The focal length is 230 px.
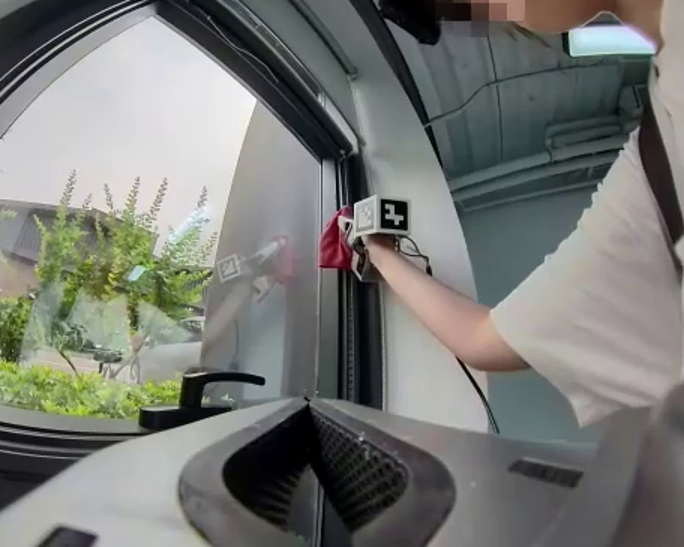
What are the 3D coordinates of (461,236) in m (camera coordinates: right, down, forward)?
(0.288, -0.091, 0.522)

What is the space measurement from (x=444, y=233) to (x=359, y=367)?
0.385 meters

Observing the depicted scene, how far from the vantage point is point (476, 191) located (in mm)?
1997

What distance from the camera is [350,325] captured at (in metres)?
0.522

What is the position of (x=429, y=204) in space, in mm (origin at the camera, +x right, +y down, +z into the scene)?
(238, -185, 590)

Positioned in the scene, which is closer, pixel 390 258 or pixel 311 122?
pixel 390 258

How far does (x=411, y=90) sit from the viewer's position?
1.244 meters

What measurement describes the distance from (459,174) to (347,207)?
1.968 metres

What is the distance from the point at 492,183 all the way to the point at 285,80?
87.18 inches

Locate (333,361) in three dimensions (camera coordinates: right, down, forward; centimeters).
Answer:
(-1.5, 20.1, 48.9)

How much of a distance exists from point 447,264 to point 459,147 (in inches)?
69.01

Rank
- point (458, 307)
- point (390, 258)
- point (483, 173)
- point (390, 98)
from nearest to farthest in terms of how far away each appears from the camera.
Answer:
point (458, 307), point (390, 258), point (390, 98), point (483, 173)

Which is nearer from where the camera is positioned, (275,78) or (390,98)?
(275,78)

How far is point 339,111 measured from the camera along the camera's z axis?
61.3 centimetres

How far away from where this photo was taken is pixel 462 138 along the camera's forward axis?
1.627 metres

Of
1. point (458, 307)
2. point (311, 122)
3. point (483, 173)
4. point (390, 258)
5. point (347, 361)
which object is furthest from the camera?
point (483, 173)

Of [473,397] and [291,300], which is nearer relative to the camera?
[473,397]

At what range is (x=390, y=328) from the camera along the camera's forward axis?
0.540 m

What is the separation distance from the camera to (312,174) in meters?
0.731

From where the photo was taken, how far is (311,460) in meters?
0.090

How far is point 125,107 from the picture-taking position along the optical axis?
0.744 feet

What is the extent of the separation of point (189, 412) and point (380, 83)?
1304 millimetres

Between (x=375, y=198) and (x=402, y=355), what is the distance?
0.351m
